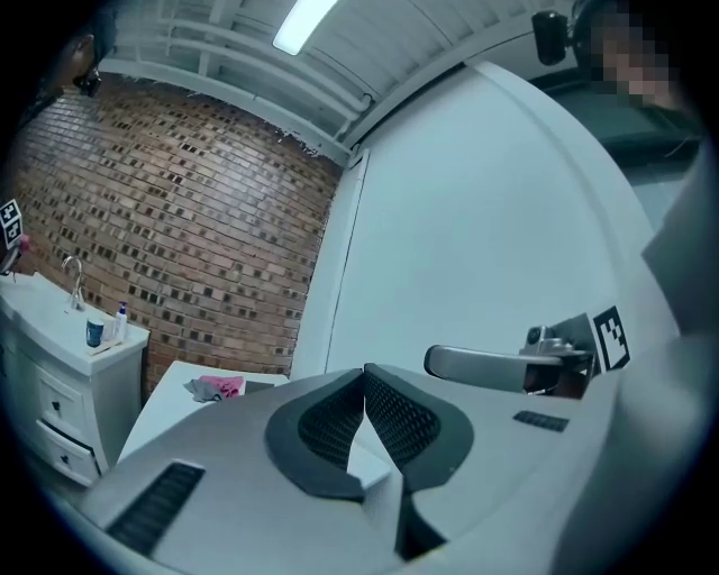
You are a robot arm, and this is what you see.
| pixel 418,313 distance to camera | 47.6 centimeters |
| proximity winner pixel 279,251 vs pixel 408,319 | pixel 408,319 |
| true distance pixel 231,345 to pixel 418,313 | 95.8 centimeters |
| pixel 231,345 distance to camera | 77.8 centimeters |
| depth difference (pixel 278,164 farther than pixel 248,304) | 16.4 centimeters |
